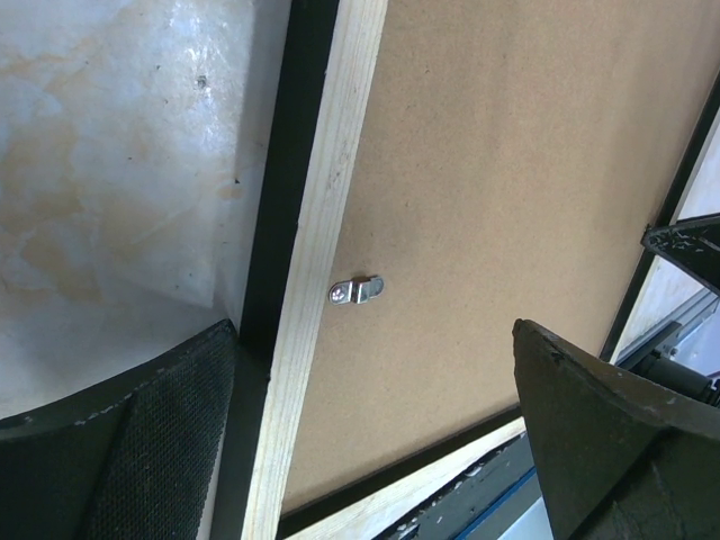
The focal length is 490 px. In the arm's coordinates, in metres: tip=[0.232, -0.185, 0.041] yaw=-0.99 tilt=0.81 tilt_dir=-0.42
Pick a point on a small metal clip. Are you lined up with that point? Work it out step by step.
Small metal clip: pixel (353, 291)
Going straight down, the gripper lands at: (334, 307)
Error right in the image ≈ 0.008 m
Error up in the image ≈ 0.003 m
Image right, in the arm's axes = (cos(yaw), sin(yaw)) = (cos(-0.99), sin(-0.99)) = (0.549, -0.836)
Image up, in the arm's axes = (-sin(yaw), cos(yaw)) = (0.836, 0.549)
Move = error right × image right + error up × image up = 0.008 × (0.549, -0.836) + 0.003 × (0.836, 0.549) = (0.007, -0.005) m
New position = tip + move = (0.232, -0.185) + (0.007, -0.005) = (0.239, -0.190) m
Distance to move = √(0.007² + (-0.005)²) = 0.009 m
Lined up (within 0.02 m)? 0.009 < 0.02, so yes
